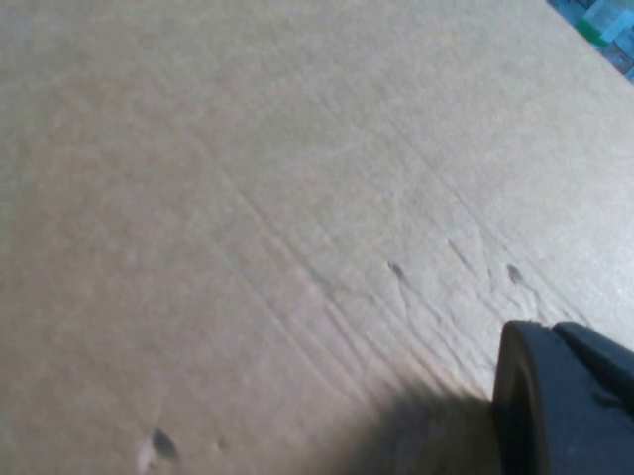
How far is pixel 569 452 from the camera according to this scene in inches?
2.97

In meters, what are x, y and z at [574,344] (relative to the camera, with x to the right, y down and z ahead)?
(0.045, 0.018, 0.107)

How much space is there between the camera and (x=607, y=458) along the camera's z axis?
0.244ft

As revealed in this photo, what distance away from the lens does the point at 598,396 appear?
0.090m

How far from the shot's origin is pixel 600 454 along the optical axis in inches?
2.95

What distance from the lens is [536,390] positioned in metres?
0.092

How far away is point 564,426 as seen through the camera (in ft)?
0.269

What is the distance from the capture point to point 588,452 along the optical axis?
0.248ft

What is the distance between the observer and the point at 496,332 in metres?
0.186

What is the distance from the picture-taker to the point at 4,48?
0.526ft
